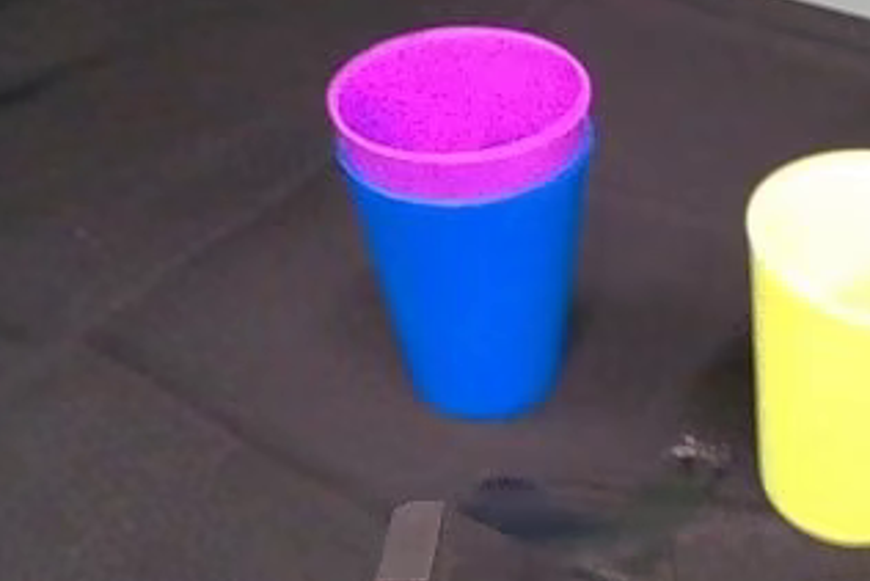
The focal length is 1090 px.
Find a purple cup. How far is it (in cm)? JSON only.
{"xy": [444, 111], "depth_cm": 29.6}
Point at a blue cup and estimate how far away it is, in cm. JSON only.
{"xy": [474, 276], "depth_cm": 26.2}
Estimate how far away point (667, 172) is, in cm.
40.4
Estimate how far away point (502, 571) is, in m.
0.262
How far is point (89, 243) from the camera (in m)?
0.366
